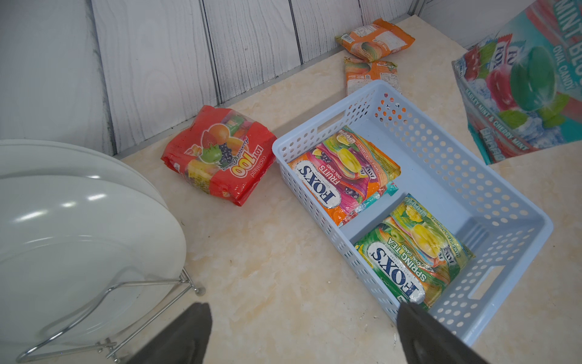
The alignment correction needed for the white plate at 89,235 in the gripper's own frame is 17.7 cm left and 2.1 cm down.
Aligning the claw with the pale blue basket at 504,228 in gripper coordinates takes 33.2 cm right and 10.7 cm down.
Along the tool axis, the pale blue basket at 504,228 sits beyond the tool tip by 20.3 cm.
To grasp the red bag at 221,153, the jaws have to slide left.
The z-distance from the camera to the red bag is 33.6 cm.
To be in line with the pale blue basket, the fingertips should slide 33.2 cm right.
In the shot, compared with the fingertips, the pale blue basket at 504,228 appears higher.
